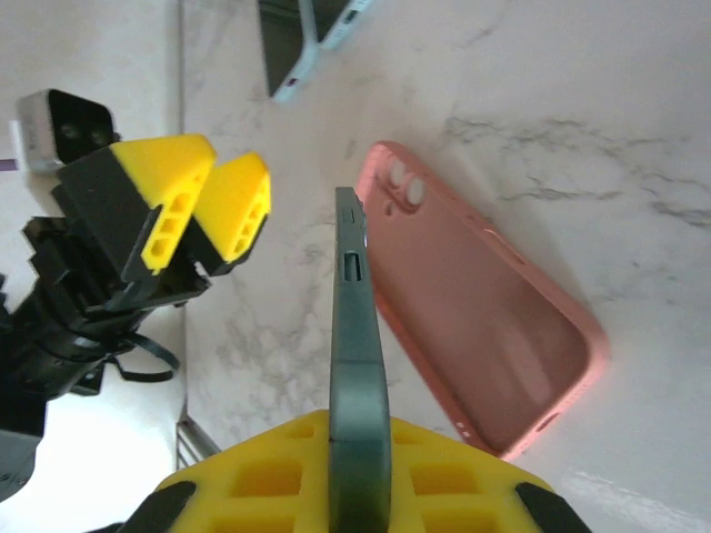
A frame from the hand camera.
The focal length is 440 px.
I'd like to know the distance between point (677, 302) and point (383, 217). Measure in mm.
141 mm

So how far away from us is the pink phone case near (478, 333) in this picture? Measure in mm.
181 mm

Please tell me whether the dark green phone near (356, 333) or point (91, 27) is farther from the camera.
point (91, 27)

